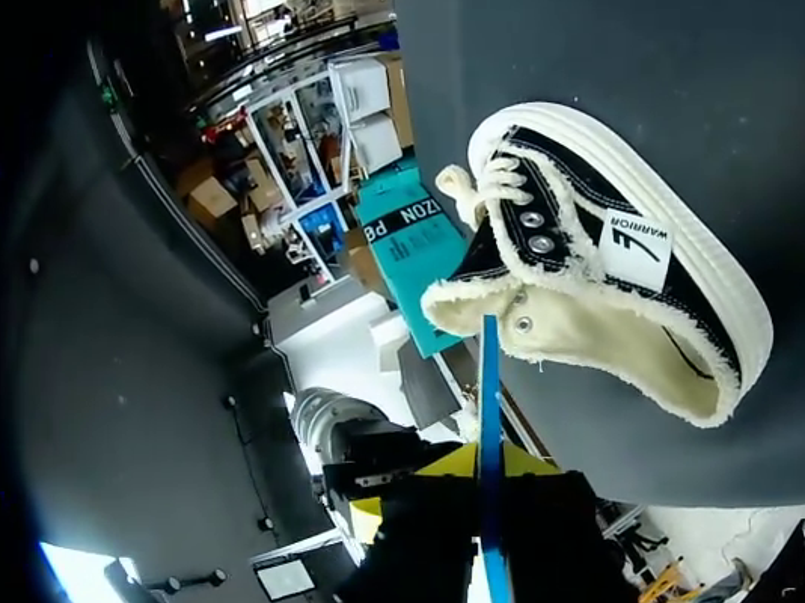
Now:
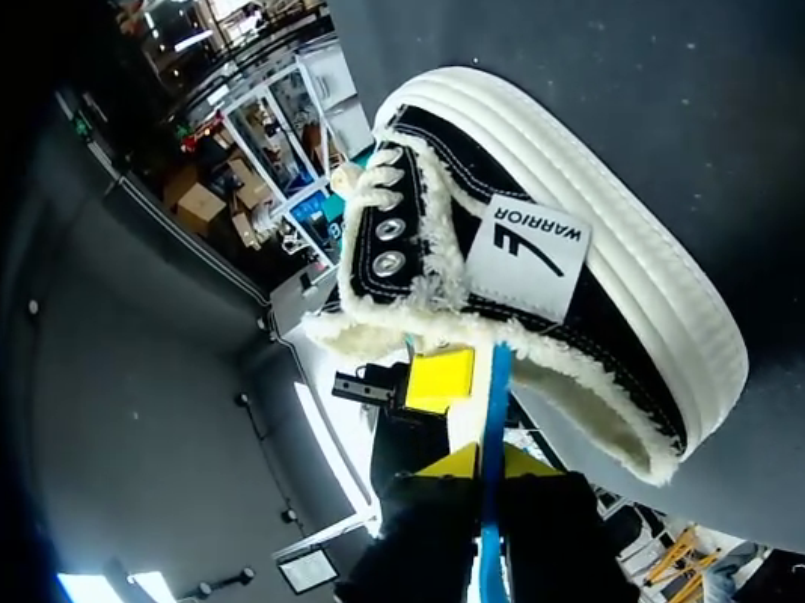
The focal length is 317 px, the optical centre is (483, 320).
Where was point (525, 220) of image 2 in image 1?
[631, 226]
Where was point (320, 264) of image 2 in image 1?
[321, 277]
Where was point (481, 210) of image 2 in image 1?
[602, 214]
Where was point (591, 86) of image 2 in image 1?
[674, 136]
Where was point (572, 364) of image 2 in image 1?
[669, 317]
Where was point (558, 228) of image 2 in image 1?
[652, 230]
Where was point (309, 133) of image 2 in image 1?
[327, 144]
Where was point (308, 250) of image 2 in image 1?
[311, 262]
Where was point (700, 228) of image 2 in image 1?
[738, 237]
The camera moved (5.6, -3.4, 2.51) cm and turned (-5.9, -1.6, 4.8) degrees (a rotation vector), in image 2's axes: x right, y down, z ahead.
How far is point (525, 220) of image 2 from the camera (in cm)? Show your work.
Match in image 1: (631, 226)
Lens distortion: too large to triangulate
Depth by eye ≈ 9.8 cm
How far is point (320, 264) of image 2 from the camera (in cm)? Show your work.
Match in image 1: (321, 277)
Lens distortion: too large to triangulate
Depth by eye ≈ 356.3 cm
